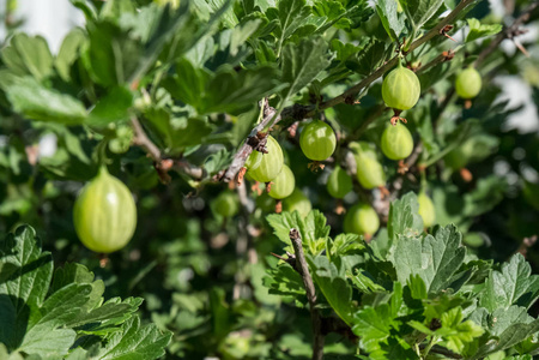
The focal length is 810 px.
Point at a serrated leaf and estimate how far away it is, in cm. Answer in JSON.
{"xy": [430, 258], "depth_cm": 26.3}
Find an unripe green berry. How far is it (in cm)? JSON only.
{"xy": [268, 162], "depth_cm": 26.7}
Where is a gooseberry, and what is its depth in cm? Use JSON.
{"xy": [104, 214], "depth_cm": 21.9}
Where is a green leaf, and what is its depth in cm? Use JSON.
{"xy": [222, 87], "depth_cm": 22.0}
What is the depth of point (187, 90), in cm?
22.7
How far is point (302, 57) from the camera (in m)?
0.239
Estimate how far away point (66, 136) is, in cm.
30.1
